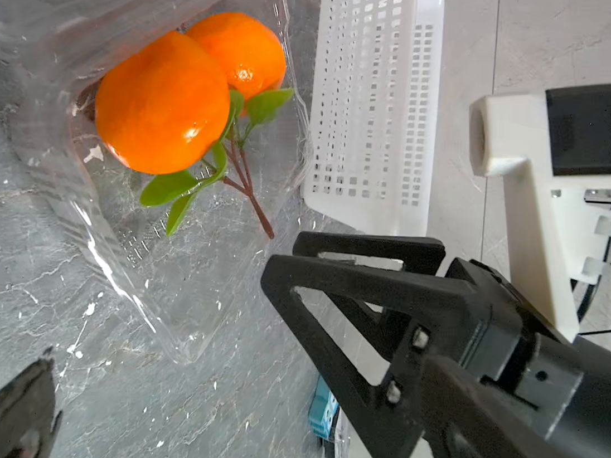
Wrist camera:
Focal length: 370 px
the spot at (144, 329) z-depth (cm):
21.5
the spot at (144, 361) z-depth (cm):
21.9
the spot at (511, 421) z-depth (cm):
8.4
